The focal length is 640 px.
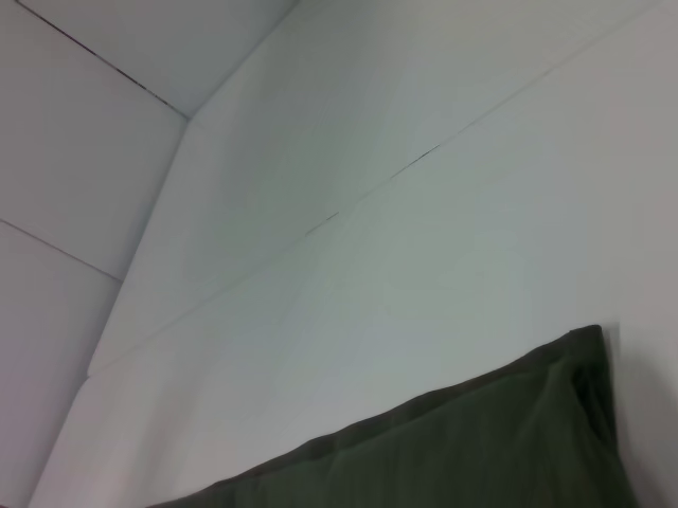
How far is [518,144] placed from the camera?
1.403ft

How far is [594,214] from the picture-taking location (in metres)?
0.344

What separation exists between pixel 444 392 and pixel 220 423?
27.2 centimetres

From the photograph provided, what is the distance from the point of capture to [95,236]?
3.682 ft

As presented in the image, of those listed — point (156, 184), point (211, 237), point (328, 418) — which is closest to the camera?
point (328, 418)

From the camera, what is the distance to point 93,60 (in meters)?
1.224

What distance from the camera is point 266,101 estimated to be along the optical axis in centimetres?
96.8

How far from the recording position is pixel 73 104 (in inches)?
46.26

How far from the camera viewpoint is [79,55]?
120.9 cm

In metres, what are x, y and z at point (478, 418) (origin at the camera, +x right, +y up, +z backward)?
(0.062, -0.075, -0.298)

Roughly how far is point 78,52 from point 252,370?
906 mm

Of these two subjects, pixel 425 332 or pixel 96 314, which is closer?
pixel 425 332

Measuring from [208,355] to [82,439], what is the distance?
1.009 feet

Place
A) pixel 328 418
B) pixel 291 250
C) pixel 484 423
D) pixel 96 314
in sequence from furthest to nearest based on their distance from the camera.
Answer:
pixel 96 314 → pixel 291 250 → pixel 328 418 → pixel 484 423

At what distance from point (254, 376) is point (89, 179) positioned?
0.744 meters

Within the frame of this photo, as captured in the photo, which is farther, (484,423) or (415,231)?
(415,231)

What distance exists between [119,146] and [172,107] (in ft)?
0.505

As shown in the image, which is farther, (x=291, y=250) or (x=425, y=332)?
(x=291, y=250)

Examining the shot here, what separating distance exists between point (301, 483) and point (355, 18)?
2.053ft

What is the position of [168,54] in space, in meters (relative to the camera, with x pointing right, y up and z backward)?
(-0.329, 0.380, -1.210)

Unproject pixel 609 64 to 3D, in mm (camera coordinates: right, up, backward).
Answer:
(162, 119, -397)

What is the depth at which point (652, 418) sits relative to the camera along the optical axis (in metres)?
0.264

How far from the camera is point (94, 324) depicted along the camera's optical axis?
1.068 metres
